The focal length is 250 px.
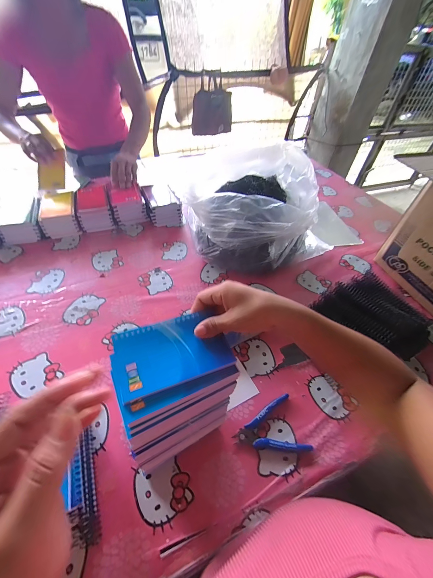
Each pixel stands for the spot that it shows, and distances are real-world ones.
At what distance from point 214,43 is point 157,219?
58.50 inches

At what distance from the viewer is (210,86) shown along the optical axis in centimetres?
156.1

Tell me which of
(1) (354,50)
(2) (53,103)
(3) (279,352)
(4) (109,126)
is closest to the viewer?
(3) (279,352)

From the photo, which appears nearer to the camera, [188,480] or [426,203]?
[188,480]

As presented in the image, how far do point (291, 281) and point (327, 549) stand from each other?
528 millimetres

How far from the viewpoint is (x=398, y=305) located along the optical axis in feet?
1.770

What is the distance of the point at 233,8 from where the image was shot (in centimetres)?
146.7

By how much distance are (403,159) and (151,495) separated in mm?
711

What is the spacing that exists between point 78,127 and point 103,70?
22.7cm

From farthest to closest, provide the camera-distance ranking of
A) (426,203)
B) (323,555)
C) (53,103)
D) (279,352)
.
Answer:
1. (53,103)
2. (426,203)
3. (279,352)
4. (323,555)

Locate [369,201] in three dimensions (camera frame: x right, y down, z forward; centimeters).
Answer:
(62.6, -36.0, 101.7)

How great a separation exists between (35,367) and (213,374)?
1.233ft

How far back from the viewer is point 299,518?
226mm

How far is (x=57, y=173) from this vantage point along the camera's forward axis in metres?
0.771

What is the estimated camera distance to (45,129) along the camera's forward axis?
1344mm

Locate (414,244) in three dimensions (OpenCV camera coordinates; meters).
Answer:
(0.486, -0.108, 0.608)

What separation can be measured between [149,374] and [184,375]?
3.8 cm

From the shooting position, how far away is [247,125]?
1.851m

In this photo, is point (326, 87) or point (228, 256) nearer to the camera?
point (228, 256)

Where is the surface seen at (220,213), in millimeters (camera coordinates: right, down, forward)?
(9, -179, 591)

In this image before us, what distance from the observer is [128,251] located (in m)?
0.691

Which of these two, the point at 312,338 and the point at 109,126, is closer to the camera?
the point at 312,338

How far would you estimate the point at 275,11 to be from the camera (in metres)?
1.554
